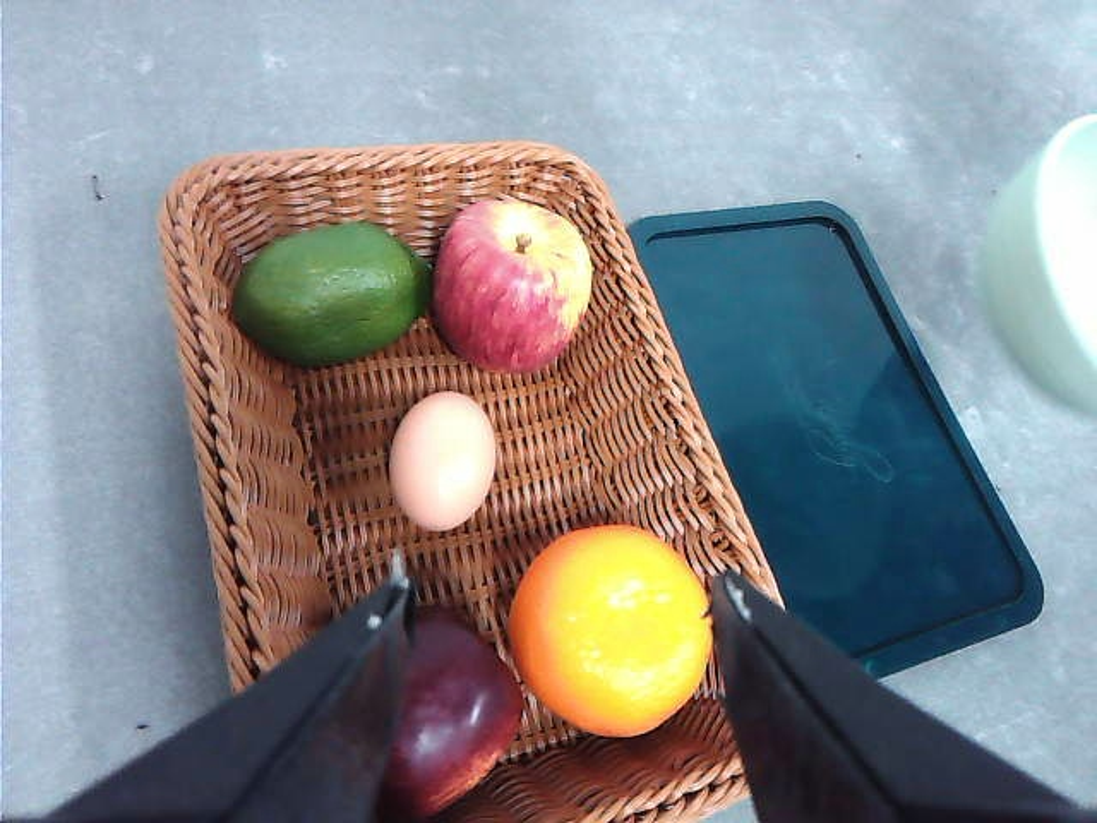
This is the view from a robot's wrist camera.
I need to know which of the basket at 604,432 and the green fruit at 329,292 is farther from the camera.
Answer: the basket
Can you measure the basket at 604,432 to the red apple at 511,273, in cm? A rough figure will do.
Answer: approximately 9 cm
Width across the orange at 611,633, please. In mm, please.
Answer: approximately 75 mm
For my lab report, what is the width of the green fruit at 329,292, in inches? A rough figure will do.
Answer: approximately 2 in
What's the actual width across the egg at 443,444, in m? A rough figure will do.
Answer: approximately 0.04 m
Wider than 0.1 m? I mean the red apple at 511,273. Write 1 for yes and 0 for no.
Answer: 0
